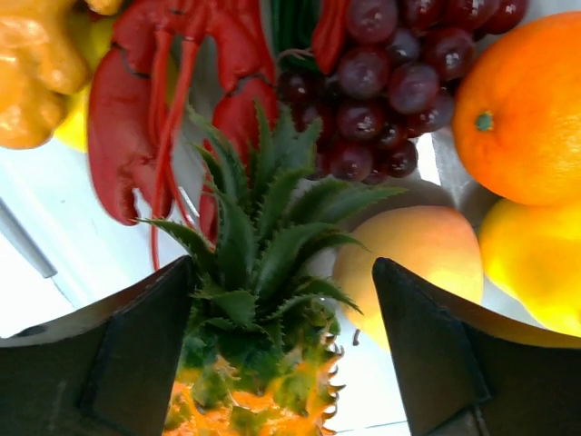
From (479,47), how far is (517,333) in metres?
0.137

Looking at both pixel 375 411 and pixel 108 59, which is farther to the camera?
pixel 375 411

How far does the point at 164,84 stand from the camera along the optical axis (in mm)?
146

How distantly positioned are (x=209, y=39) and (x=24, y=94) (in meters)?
0.081

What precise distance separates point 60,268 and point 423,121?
31.8 centimetres

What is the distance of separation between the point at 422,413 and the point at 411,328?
0.077 feet

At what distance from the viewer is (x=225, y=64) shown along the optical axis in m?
0.143

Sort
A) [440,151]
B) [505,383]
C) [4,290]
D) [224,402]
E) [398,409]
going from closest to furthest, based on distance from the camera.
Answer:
[505,383] → [224,402] → [440,151] → [398,409] → [4,290]

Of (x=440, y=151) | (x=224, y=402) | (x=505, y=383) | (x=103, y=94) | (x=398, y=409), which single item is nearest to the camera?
(x=505, y=383)

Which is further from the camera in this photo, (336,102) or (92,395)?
(336,102)

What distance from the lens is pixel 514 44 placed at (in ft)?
0.436

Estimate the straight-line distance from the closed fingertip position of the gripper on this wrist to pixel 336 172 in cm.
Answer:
5.1

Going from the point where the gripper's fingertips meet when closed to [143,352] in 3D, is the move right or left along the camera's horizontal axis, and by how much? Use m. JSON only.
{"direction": "left", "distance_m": 0.039}

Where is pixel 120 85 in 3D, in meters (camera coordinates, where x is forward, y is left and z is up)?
(0.152, 0.074, 0.059)

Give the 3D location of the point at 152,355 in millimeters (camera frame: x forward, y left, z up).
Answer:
(103, 41, -39)

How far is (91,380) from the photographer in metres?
0.072

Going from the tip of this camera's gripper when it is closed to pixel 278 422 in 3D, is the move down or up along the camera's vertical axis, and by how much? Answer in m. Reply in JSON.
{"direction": "down", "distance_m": 0.059}

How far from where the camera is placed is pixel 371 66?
140 millimetres

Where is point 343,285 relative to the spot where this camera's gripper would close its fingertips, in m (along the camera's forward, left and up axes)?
(0.036, -0.029, -0.014)

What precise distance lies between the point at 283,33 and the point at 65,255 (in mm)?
264

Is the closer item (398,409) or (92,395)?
(92,395)

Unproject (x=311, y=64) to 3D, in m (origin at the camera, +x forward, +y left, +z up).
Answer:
(0.161, -0.009, 0.071)

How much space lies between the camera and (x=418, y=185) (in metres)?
0.216

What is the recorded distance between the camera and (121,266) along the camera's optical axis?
11.69 inches

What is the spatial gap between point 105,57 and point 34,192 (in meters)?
0.192

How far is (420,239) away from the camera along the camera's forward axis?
0.166 meters

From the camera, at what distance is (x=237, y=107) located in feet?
0.483
